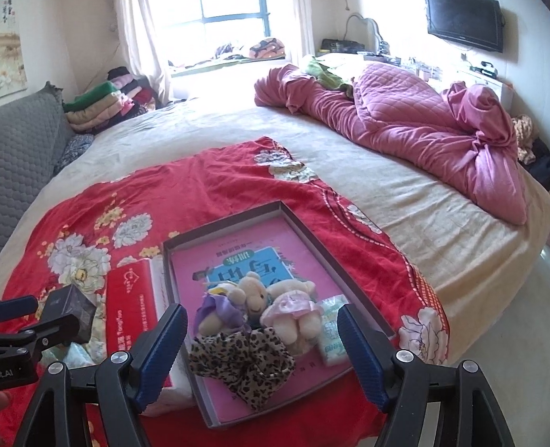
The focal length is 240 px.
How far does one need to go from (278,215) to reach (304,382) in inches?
11.41

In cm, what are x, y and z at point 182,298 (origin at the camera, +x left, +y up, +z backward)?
(13.4, -10.9, -32.7)

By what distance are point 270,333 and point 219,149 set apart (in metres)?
0.624

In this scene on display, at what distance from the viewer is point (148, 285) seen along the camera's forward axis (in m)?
0.254

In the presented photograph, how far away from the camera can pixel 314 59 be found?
3.342 ft

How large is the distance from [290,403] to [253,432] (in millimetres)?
52

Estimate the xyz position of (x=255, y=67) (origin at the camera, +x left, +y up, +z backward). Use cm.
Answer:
(21.2, 192.0, -254.9)

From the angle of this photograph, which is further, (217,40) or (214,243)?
(217,40)

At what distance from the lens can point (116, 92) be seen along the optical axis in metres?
1.430

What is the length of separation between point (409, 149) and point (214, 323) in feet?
2.038

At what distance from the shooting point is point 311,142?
29.05 inches

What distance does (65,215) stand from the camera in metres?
0.541

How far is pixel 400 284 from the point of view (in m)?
0.306

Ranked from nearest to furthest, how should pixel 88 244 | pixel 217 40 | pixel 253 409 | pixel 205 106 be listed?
pixel 253 409, pixel 88 244, pixel 205 106, pixel 217 40

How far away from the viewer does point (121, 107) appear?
147.0cm

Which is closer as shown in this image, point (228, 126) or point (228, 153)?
point (228, 153)

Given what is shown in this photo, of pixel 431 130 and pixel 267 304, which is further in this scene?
pixel 431 130

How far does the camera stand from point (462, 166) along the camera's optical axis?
1.598 feet

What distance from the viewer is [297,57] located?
2481 millimetres

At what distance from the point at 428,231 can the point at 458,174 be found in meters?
0.244

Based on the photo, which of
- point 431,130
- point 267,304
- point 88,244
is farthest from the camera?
point 431,130

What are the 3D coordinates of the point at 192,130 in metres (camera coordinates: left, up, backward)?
(0.346, 0.401, -0.954)

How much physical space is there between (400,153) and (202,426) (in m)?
0.724
